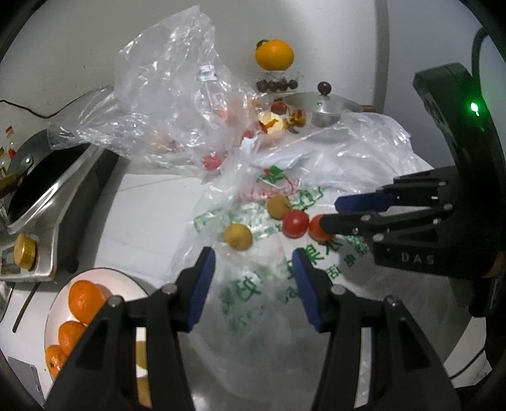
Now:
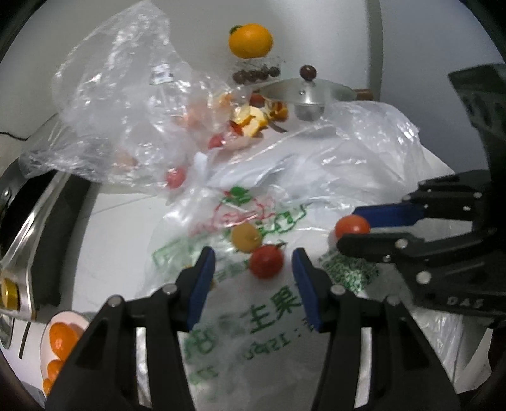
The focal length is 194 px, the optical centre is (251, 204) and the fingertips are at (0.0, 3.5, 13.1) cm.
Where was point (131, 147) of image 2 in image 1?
[177, 130]
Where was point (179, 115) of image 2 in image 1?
[221, 109]
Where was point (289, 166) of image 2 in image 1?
[313, 155]
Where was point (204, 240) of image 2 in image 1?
[244, 207]
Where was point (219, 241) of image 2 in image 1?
[256, 209]
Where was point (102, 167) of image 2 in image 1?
[139, 146]
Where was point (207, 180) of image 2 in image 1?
[252, 158]
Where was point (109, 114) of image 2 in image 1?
[160, 98]
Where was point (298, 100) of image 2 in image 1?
[315, 109]
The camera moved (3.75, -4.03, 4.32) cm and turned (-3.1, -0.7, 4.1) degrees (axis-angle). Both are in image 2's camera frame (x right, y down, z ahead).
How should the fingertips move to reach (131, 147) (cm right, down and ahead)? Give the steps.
In image 1: (177, 130)
Lens distortion: too large to triangulate
Estimated depth ≈ 20.3 cm
Right of the camera ≈ -15.1 cm
Down from the camera ≈ -7.2 cm
From the fingertips = (right, down, depth) − fingertips = (-15.1, -7.2, 20.3) − (0.0, 3.5, 13.1) = (-15.1, -10.7, 7.2) cm
Is that point where the fingertips would close? no
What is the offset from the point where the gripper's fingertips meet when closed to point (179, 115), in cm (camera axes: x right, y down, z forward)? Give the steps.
In image 1: (221, 109)
Lens distortion: too large to triangulate
Estimated depth ≈ 21.5 cm
Right of the camera ≈ -9.1 cm
Down from the camera ≈ -11.2 cm
From the fingertips = (right, down, depth) − fingertips = (-9.1, -11.2, 21.5) − (0.0, 3.5, 13.1) = (-9.1, -14.7, 8.4) cm
Is that point where the fingertips would close? no
